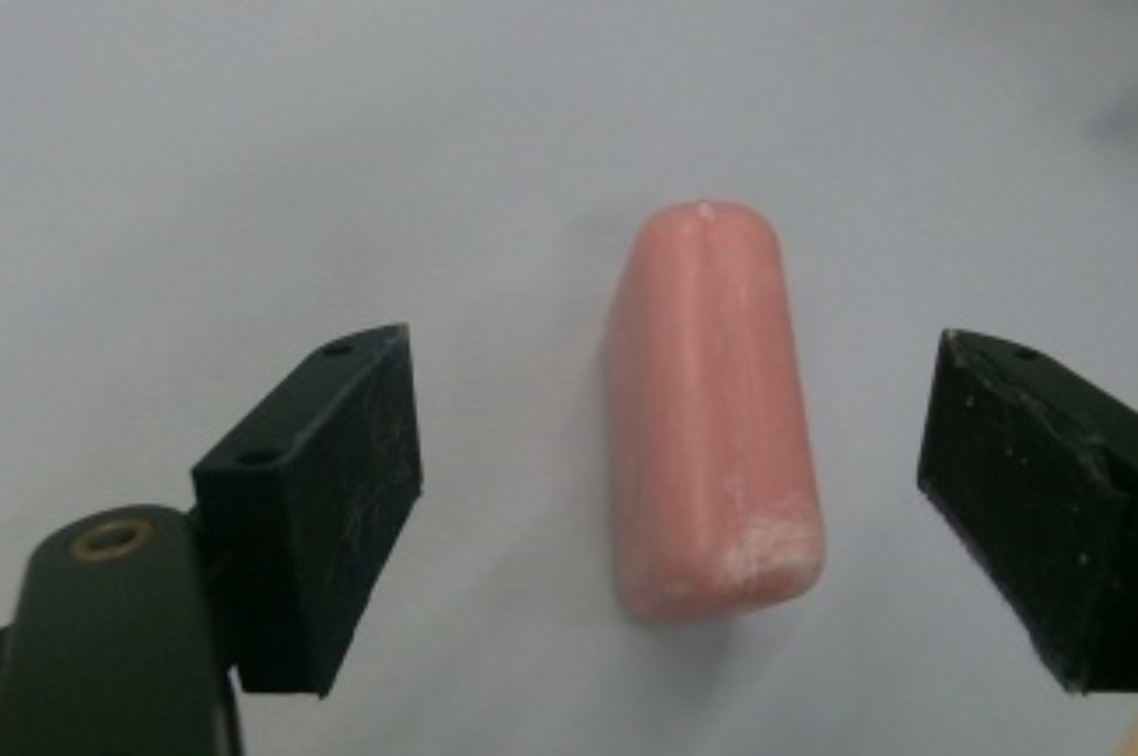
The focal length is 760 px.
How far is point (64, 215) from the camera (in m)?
0.179
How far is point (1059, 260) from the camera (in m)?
0.222
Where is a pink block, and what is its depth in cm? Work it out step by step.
Location: (712, 435)
Edge pixels: (665, 206), (729, 614)
Apparent size = sqrt((729 - 665)**2 + (614 - 206)**2) = 413 px
Physical size ~ 7.6 cm
Distance from the camera = focal length * physical size / apparent size = 760 * 7.6 / 413 = 14.0 cm
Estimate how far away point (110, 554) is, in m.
0.069
